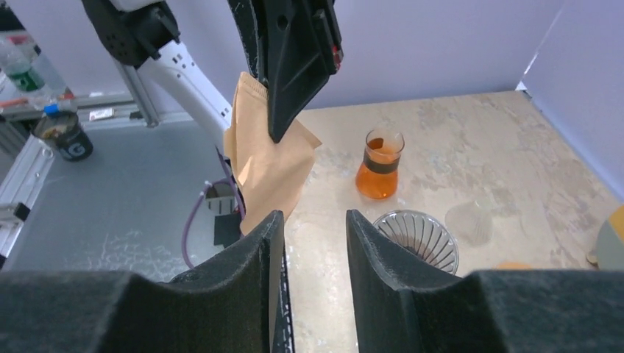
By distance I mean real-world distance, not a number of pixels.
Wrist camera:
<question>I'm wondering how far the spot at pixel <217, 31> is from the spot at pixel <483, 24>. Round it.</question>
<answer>~63 centimetres</answer>
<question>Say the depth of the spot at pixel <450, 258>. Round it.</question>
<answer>~38 centimetres</answer>
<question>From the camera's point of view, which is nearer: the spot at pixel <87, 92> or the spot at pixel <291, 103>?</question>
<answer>The spot at pixel <291, 103></answer>
